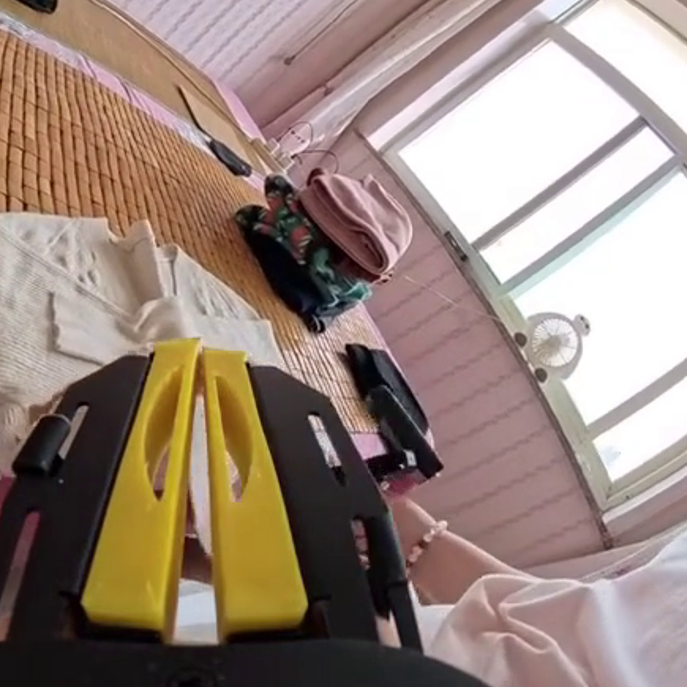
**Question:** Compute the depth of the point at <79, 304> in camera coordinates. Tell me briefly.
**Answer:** Depth: 0.43 metres.

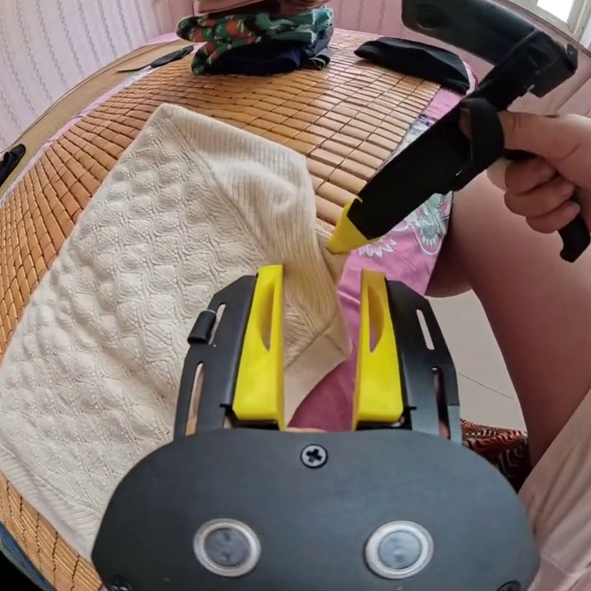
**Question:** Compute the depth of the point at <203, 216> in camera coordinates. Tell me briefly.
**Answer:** Depth: 0.20 metres.

